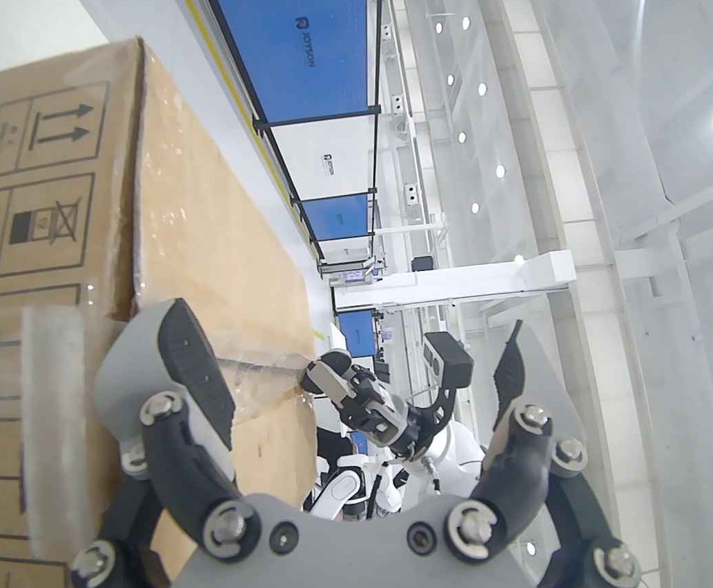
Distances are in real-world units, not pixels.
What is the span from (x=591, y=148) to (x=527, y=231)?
59.40 inches

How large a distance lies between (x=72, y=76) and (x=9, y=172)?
0.042 metres

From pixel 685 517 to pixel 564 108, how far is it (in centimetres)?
622.7

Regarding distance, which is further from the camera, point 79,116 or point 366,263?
point 366,263

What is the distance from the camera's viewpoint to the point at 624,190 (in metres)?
4.476

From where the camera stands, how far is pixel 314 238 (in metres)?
5.124

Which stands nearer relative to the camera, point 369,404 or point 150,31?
point 369,404

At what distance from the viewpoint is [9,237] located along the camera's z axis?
0.100 metres

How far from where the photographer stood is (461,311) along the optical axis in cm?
741.9

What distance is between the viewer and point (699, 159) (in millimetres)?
3462

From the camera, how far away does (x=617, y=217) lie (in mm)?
4686

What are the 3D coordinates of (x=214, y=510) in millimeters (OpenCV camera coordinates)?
(-28, 42, 60)

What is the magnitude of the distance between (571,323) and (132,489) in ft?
21.056

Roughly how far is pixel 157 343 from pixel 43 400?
0.042 meters

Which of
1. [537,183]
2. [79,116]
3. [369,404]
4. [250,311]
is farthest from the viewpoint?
[537,183]

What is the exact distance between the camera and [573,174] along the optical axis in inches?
197.57

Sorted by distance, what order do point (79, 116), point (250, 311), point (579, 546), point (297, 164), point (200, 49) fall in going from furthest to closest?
point (297, 164) > point (200, 49) > point (250, 311) > point (79, 116) > point (579, 546)

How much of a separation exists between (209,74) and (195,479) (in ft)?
8.647

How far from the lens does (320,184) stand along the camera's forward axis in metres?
3.957

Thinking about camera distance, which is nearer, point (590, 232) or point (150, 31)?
point (150, 31)

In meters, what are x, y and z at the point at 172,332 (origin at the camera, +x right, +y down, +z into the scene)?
(-0.050, 0.010, 0.087)

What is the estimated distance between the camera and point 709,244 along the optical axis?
139.09 inches

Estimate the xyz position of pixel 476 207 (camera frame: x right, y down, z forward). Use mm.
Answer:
(2481, -1803, 6850)
